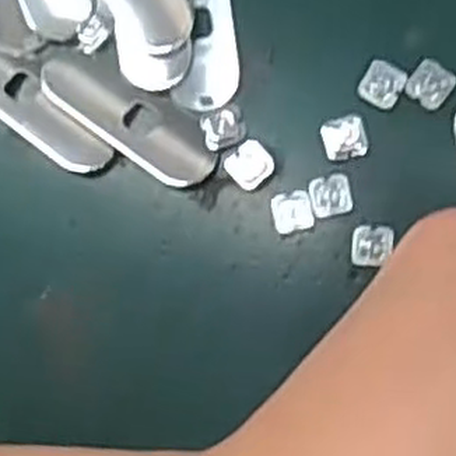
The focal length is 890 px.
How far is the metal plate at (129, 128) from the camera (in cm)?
23.0
